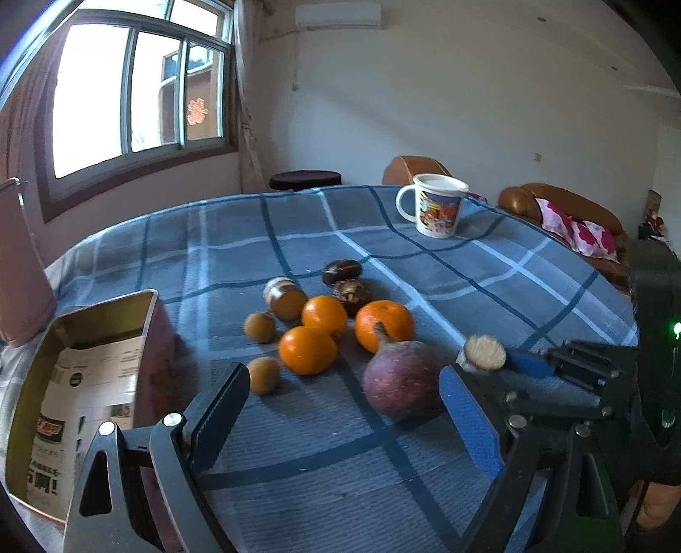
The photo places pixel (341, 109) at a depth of 6.6 feet.
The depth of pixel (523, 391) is 0.4 feet.
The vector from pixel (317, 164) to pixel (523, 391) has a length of 8.6 feet.
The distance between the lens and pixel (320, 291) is 0.9 feet.
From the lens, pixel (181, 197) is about 4.7 feet away.
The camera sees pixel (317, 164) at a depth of 7.7 feet.
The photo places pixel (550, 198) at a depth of 6.0 feet.
